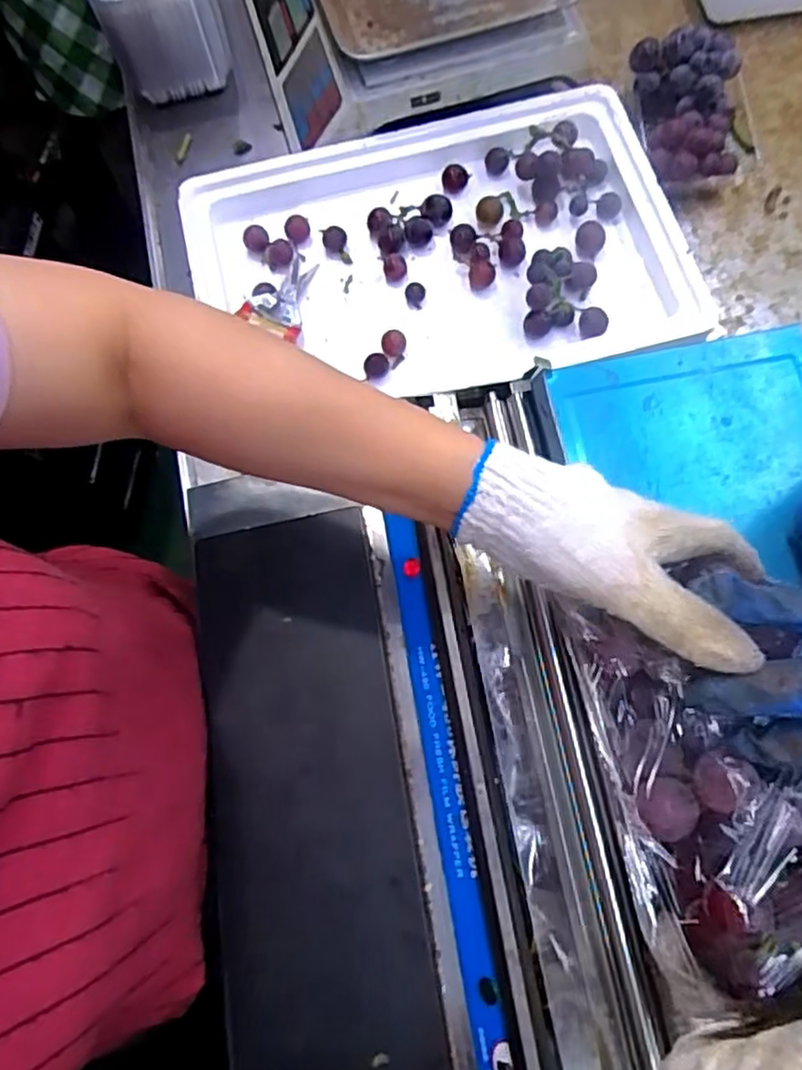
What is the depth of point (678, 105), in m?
0.65
